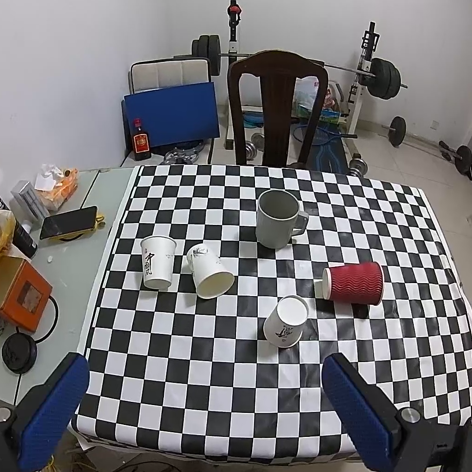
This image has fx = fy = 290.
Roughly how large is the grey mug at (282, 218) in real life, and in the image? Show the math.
Actual size: about 12.5 cm
Edge pixels: (282, 190), (282, 248)
Size in pixels = 248 - 190 = 58 px
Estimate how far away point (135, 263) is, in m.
0.62
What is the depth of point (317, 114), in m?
1.04
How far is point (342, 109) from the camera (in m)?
1.89
